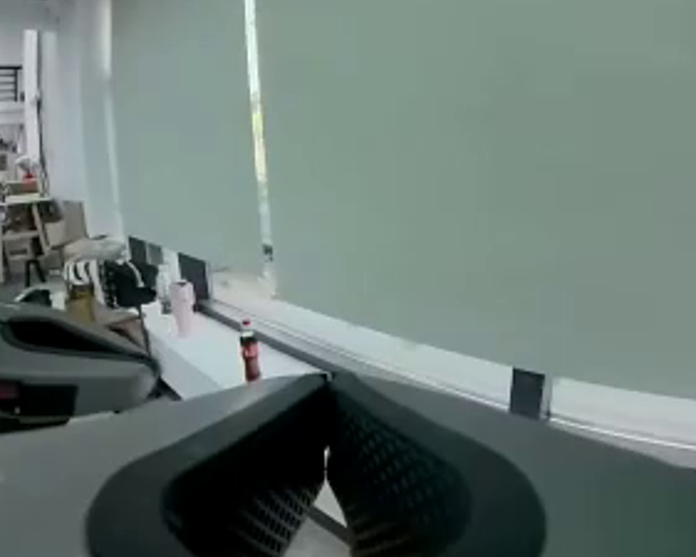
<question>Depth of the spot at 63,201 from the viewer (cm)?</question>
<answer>290.4 cm.</answer>
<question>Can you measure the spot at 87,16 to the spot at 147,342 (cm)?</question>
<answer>229.0 cm.</answer>
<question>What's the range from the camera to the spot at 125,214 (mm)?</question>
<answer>2344 mm.</answer>
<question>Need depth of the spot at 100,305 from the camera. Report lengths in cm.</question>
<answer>178.2 cm.</answer>
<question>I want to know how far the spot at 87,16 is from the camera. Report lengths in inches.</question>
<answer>74.4 in.</answer>
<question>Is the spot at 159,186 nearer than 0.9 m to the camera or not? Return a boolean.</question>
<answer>False</answer>
